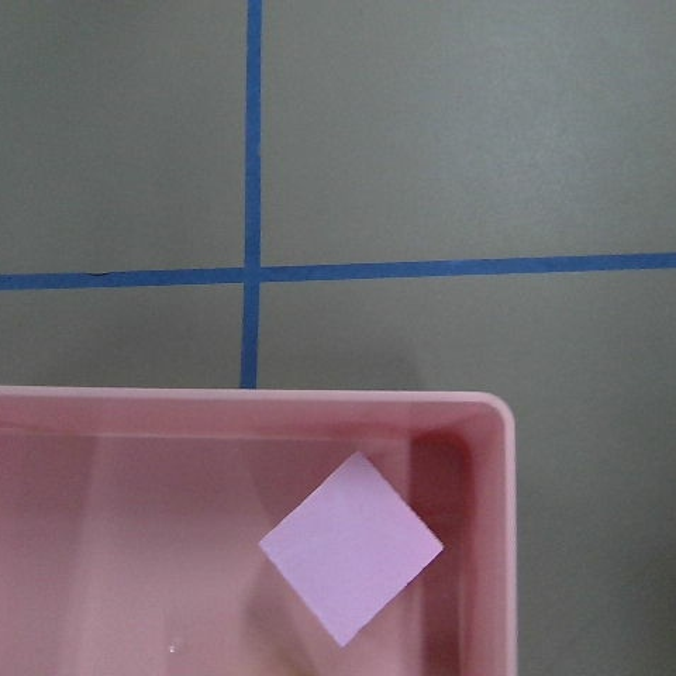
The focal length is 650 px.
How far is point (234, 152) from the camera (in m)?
0.427
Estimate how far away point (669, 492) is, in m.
0.368
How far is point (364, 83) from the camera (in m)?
0.438
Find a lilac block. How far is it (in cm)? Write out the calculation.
Position in the image: (348, 547)
Edge pixels: (300, 596), (402, 499)
Size in the image = sqrt((402 - 300)**2 + (596 - 499)**2) = 141 px
True size ~ 6.4 cm
Distance = focal length * true size / size in the image = 650 * 6.4 / 141 = 29.5 cm
